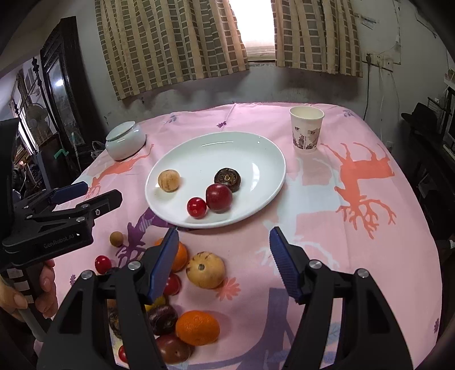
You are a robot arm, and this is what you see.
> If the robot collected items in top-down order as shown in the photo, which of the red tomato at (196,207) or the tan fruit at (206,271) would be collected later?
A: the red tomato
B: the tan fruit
B: the tan fruit
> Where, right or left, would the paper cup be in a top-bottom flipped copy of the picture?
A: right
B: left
A: right
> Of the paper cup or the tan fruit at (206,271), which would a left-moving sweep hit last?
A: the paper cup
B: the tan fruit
B: the tan fruit
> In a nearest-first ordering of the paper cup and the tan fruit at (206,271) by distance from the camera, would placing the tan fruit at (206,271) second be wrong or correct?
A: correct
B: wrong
B: wrong
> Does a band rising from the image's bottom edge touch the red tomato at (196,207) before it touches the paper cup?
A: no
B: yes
B: yes
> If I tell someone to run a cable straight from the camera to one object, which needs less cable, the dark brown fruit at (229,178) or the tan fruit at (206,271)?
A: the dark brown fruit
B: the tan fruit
B: the tan fruit
